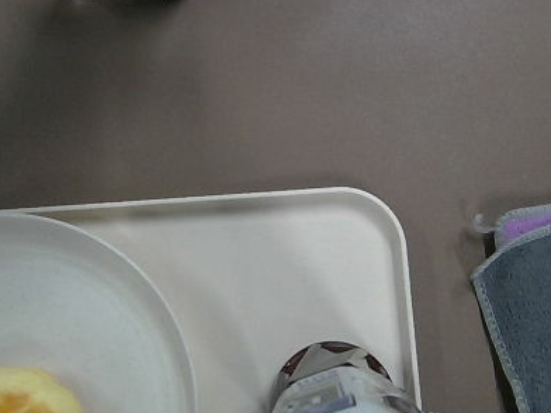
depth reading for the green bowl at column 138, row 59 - not in this picture
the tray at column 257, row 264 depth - 35.3 centimetres
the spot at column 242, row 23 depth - 37.1 centimetres
